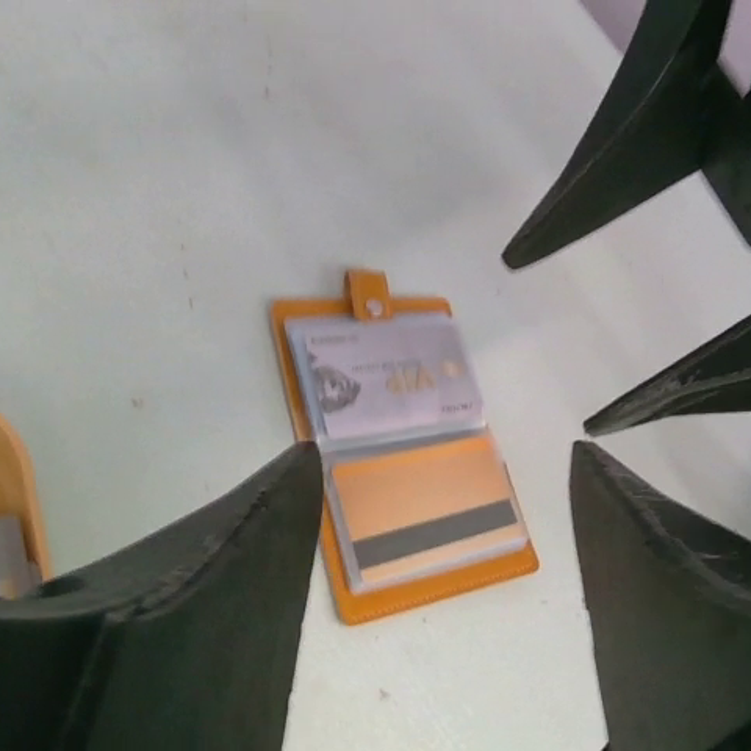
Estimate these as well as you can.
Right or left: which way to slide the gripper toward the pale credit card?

Left

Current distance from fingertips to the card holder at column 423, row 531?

16.9 centimeters

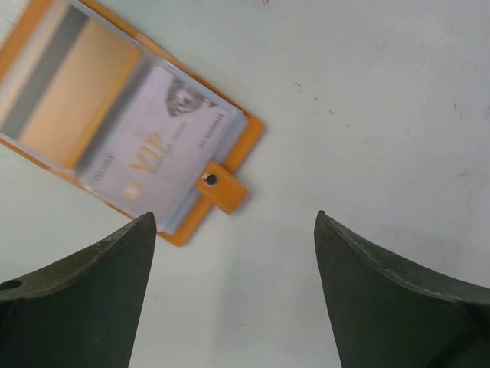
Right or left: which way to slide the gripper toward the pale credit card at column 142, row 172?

Left

